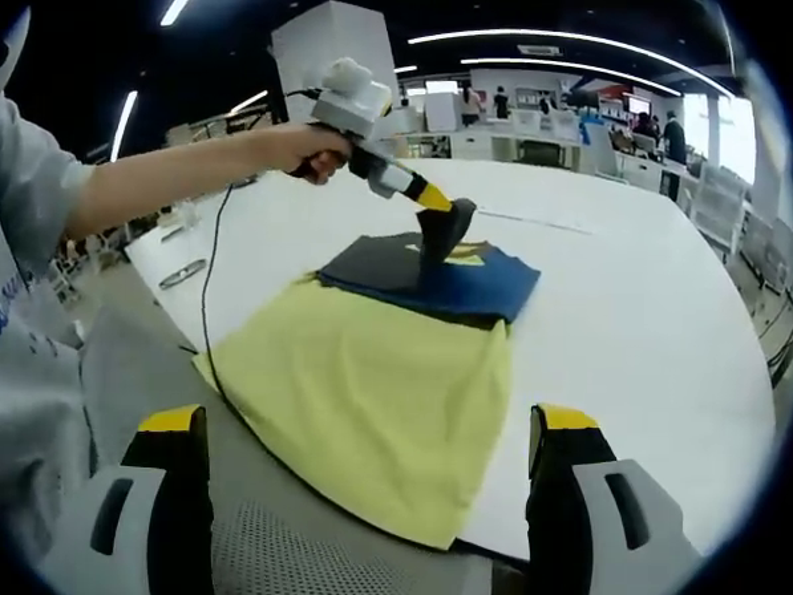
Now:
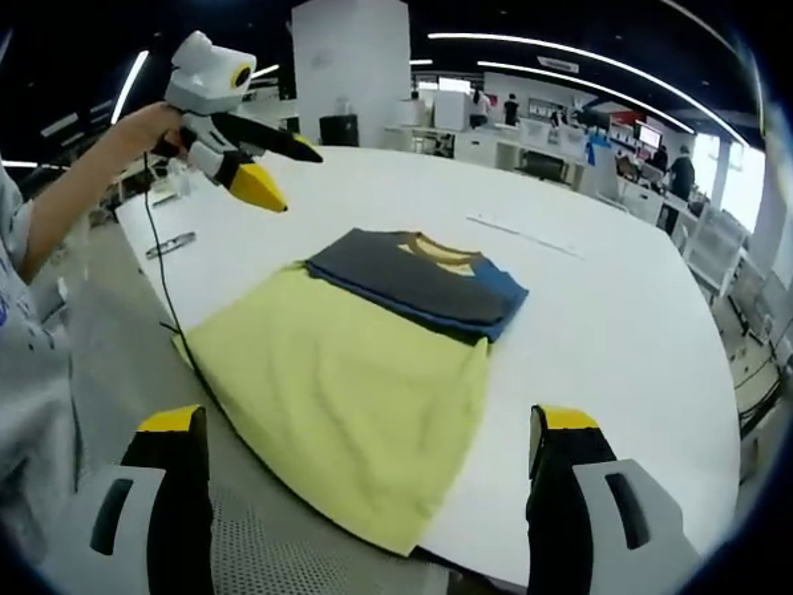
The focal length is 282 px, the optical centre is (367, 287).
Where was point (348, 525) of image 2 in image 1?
[380, 524]
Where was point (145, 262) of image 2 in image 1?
[159, 293]
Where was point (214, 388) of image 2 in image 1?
[236, 402]
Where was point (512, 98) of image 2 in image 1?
[500, 91]
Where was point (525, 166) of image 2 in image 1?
[522, 156]
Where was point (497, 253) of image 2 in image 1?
[504, 240]
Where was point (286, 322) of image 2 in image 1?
[302, 331]
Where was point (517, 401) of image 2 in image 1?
[542, 380]
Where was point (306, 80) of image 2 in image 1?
[295, 102]
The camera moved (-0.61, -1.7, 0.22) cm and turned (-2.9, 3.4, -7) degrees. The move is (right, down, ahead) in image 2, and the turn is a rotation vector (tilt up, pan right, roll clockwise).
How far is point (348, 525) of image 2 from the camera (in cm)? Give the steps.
In image 1: (380, 524)
Lens distortion: too large to triangulate
Estimated depth ≈ 16.0 cm
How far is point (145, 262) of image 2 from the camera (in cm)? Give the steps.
In image 1: (159, 293)
Lens distortion: too large to triangulate
Estimated depth ≈ 51.4 cm
